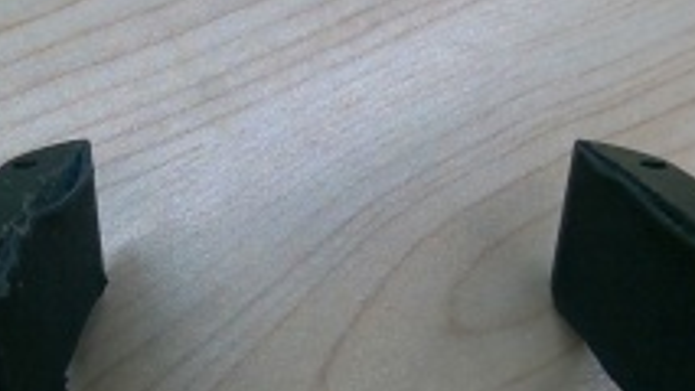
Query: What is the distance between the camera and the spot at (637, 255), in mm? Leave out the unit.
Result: 82
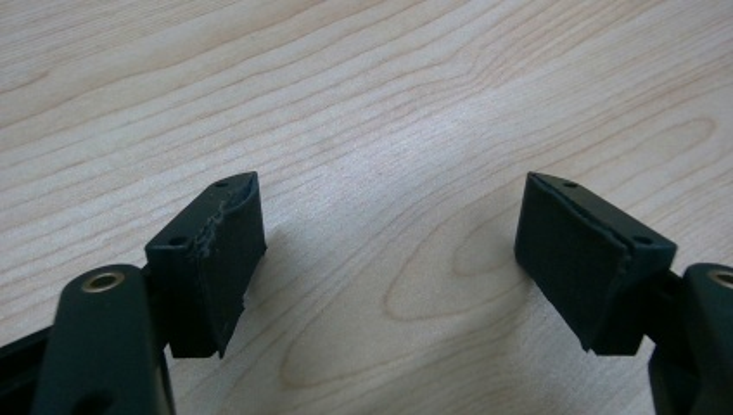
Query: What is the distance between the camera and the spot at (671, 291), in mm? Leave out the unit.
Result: 64
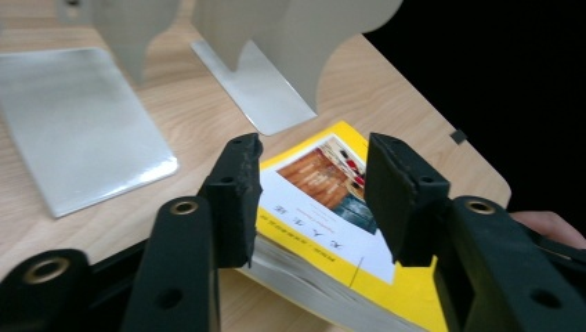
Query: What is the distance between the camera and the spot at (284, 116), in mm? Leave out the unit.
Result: 317
